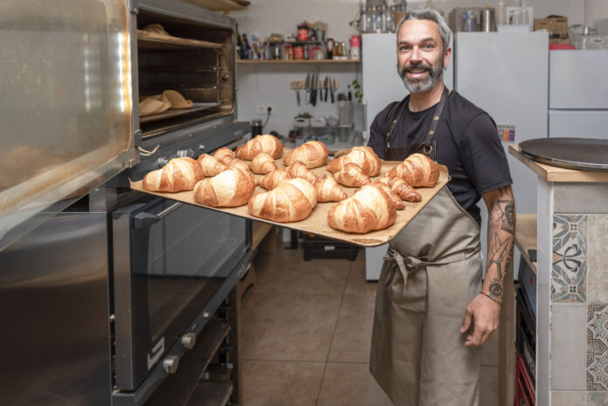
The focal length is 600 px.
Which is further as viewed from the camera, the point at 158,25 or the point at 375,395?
the point at 375,395

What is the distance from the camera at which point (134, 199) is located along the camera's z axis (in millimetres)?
1437

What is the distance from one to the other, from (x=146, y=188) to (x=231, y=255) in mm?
899

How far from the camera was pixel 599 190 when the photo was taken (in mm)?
1519

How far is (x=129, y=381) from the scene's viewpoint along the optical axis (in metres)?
1.40

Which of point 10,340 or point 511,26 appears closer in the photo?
point 10,340

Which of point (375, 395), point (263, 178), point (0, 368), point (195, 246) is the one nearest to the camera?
point (0, 368)

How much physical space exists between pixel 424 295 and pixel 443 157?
43cm

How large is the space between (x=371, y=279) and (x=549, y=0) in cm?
286

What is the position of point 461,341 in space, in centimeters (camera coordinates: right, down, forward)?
(48, 43, 183)

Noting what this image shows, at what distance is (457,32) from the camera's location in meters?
4.10

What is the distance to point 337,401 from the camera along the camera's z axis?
9.23 feet

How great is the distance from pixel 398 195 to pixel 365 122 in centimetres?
287

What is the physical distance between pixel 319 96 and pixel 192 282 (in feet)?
12.8

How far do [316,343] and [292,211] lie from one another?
2.33 metres

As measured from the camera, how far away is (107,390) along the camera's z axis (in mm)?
1395

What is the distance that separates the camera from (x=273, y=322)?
372cm

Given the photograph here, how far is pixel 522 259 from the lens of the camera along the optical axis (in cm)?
205

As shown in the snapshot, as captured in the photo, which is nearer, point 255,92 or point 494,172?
point 494,172

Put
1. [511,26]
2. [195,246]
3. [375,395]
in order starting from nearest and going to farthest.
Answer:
[195,246]
[375,395]
[511,26]

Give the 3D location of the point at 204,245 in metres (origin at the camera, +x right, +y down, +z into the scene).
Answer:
(-0.33, 0.14, 1.98)

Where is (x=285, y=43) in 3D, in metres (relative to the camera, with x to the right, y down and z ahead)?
(-0.16, -1.40, 5.24)

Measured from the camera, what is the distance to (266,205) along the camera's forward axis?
125 cm
